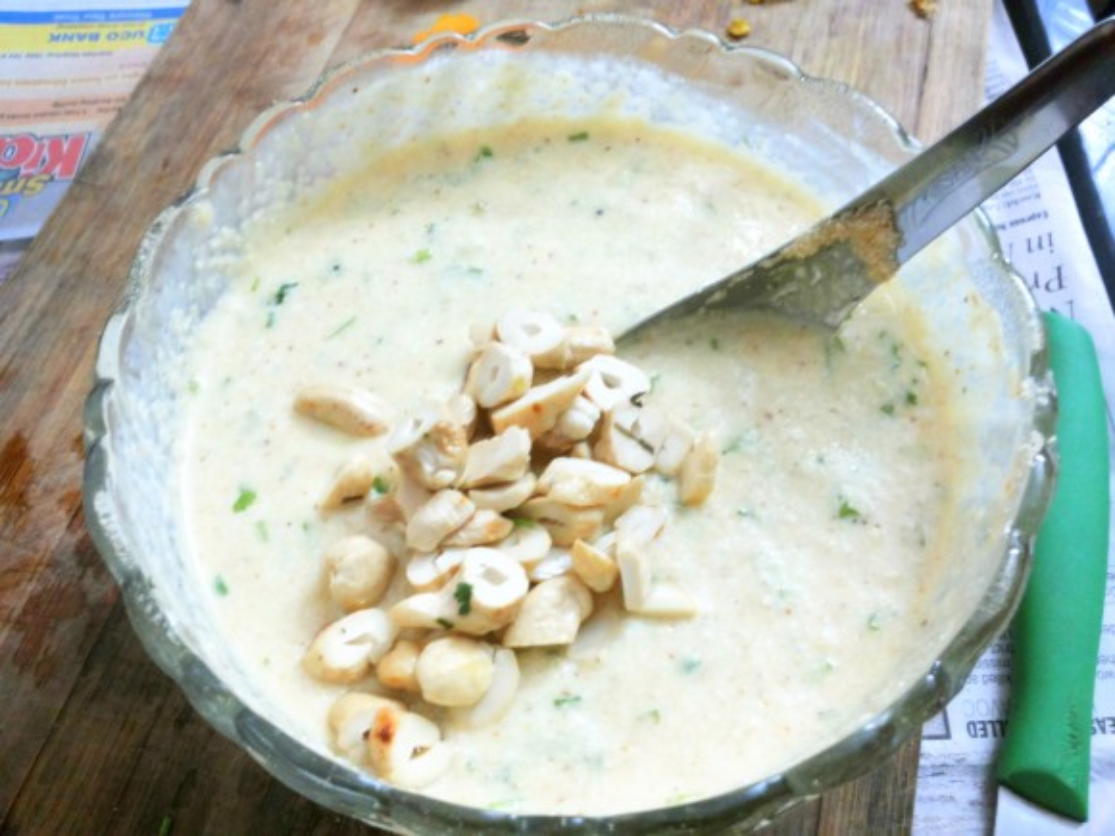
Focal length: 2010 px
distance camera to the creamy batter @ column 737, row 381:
17 inches
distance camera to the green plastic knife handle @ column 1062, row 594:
17 inches
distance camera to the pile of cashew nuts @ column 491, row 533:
15 inches
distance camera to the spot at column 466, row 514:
15 inches
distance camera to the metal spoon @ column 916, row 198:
16 inches
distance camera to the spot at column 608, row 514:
16 inches
